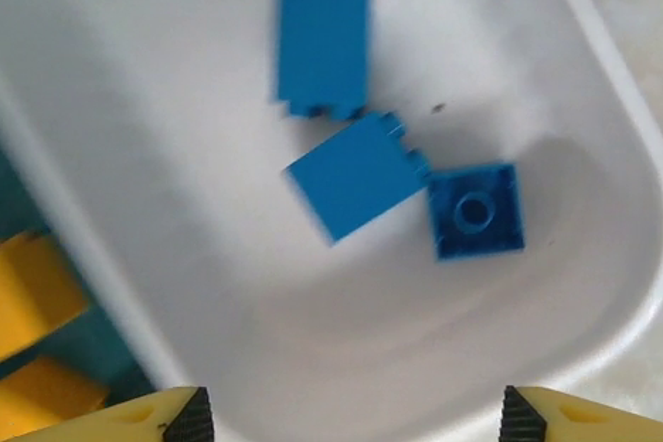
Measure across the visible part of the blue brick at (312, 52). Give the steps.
Real size ≈ 3.1 cm
Edges: (278, 52), (368, 54)
Size in the image = √((368 - 278)² + (54 - 52)²) = 90 px
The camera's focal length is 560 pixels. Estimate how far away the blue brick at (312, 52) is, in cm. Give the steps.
Distance = focal length · real size / size in the image = 560 · 3.1 / 90 = 19.3 cm
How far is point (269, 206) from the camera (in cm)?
23.3
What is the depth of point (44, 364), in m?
0.257
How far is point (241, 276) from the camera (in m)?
0.236
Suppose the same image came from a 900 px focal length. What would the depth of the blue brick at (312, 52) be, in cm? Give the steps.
Distance = focal length · real size / size in the image = 900 · 3.1 / 90 = 31.0 cm
